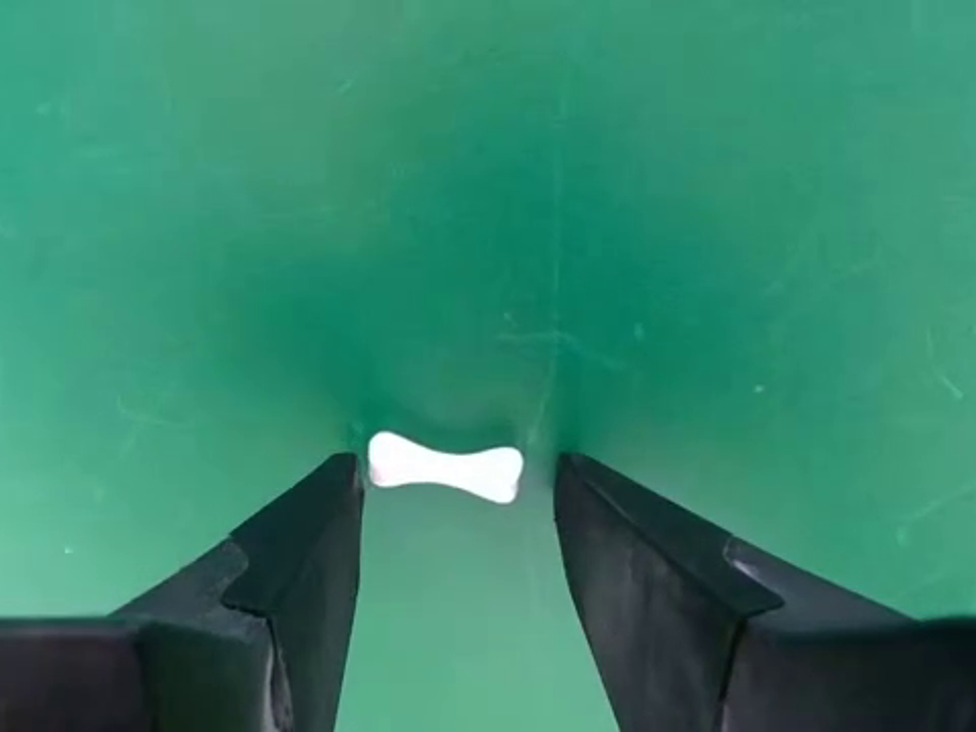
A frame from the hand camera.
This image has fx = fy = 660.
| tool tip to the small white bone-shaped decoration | 0.2 in. |
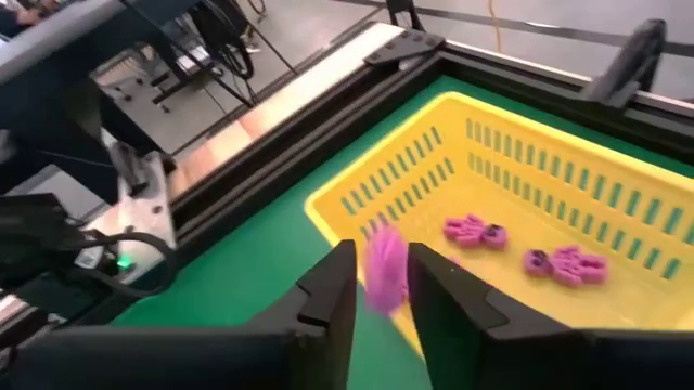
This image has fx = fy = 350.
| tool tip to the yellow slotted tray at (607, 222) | 4.7 in. |
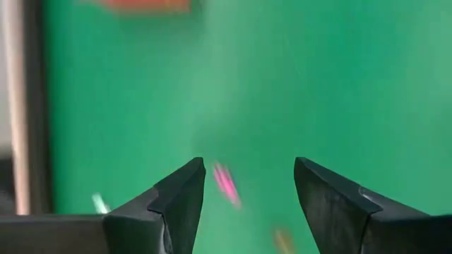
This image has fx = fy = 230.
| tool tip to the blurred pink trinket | 6.1 in. |
